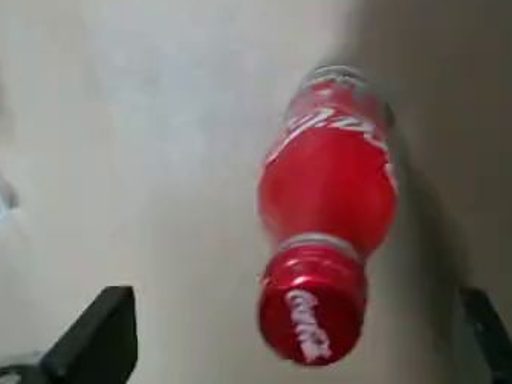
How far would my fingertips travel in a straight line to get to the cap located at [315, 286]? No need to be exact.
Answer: 1 cm
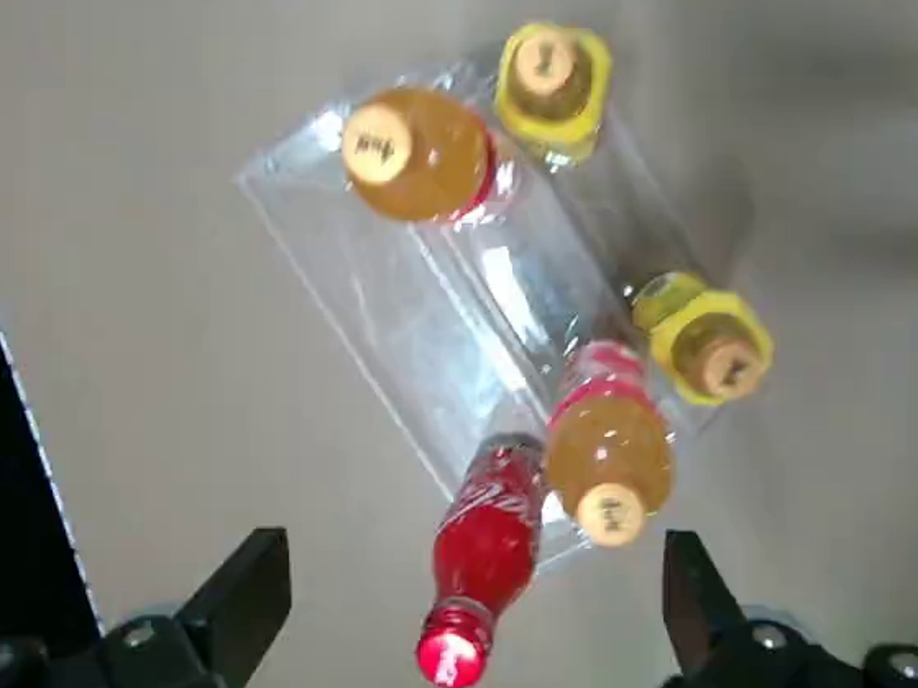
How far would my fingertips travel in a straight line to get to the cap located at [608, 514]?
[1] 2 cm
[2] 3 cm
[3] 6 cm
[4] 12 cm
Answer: 4
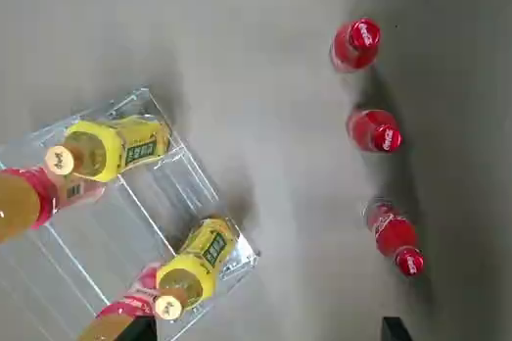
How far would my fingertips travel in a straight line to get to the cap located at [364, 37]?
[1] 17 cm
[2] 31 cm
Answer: 2
